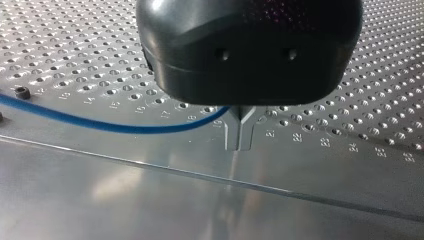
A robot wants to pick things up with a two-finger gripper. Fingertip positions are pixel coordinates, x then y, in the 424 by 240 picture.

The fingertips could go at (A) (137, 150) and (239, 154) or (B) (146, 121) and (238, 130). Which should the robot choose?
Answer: B

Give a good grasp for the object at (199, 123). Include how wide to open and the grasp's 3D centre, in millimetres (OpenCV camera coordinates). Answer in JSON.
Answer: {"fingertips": [[151, 127], [233, 126]], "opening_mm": 58, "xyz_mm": [-16, -2, 216]}

